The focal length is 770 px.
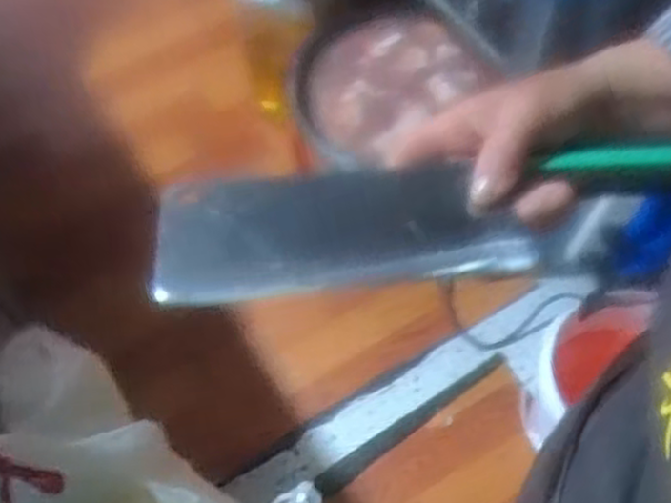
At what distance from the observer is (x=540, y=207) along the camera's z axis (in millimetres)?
370

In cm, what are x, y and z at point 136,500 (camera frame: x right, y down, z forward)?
(-16.3, 20.5, 63.6)

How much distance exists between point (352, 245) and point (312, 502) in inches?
16.02

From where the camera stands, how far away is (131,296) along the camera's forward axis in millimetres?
1195

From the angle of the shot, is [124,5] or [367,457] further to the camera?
[367,457]

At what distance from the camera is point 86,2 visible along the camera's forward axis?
90.8 centimetres

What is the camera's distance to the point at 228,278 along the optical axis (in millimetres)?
356

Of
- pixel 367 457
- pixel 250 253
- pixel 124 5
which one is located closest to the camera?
pixel 250 253

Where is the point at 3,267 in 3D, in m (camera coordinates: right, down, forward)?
(-0.463, 0.022, 1.086)

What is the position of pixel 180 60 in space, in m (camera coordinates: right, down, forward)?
(-0.208, -0.257, 1.039)

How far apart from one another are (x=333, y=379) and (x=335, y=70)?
16.80 inches

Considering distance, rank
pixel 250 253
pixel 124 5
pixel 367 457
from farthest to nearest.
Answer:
pixel 367 457 > pixel 124 5 > pixel 250 253

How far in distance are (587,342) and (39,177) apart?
0.778 m

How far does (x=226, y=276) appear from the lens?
1.172 ft

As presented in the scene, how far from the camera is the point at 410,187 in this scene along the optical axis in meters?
0.391

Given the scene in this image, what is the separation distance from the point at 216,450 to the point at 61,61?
546mm

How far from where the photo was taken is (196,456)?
104.1cm

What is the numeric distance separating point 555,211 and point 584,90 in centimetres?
6.3

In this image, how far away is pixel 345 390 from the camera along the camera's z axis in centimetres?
108.8

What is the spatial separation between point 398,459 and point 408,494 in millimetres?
49

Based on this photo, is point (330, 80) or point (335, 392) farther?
point (335, 392)

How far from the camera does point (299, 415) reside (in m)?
1.077
